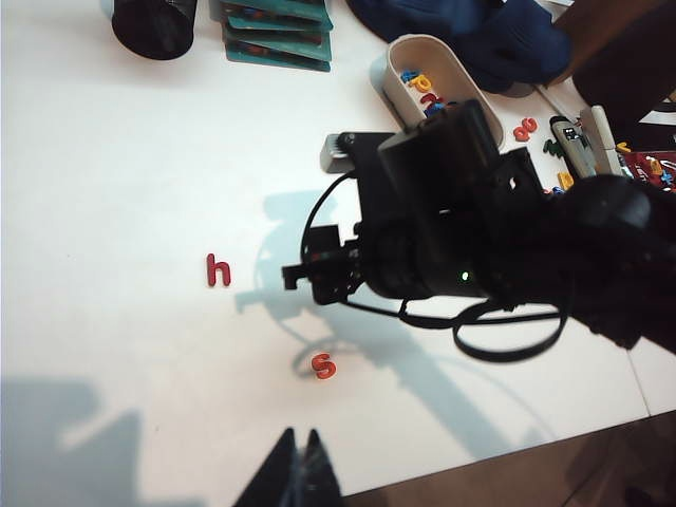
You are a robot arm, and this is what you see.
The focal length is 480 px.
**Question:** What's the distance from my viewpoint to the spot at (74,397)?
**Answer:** The spot at (74,397) sits about 38.1 centimeters away.

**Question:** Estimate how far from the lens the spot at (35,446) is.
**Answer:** 36.0 centimeters.

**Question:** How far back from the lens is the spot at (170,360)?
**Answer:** I'd say 41.6 centimeters.

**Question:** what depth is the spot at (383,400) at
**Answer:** Maybe 47.4 centimeters.

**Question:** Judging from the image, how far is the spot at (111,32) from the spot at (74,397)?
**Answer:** approx 37.5 centimeters

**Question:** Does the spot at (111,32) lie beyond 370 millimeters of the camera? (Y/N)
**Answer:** Y

